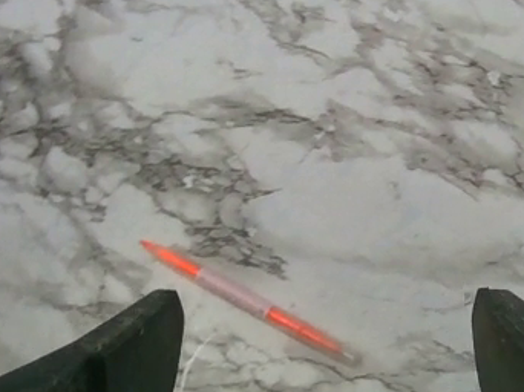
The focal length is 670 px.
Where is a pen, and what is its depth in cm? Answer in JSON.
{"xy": [212, 280], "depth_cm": 37.5}
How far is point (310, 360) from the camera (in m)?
0.36
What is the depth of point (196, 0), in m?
0.48
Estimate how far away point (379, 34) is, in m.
0.45
